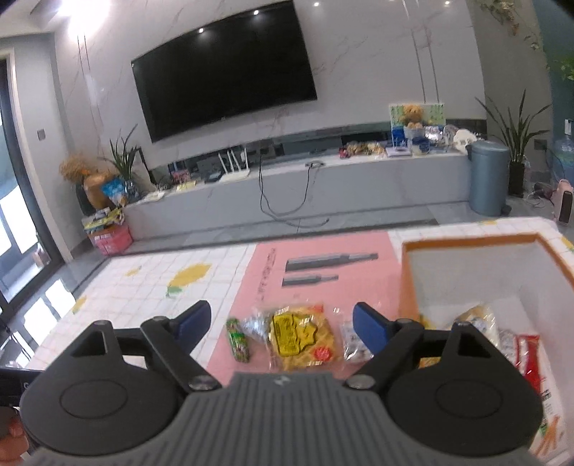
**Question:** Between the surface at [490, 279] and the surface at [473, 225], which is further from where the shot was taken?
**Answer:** surface at [473, 225]

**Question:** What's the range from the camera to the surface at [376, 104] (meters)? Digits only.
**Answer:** 1.41

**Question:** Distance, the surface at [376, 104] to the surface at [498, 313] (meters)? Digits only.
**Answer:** 1.49

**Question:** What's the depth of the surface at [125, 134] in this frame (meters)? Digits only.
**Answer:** 1.73

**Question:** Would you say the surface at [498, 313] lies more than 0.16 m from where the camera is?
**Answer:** Yes.

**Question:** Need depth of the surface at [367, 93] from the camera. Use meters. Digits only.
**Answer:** 1.39

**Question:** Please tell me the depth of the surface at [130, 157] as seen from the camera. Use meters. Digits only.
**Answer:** 1.72

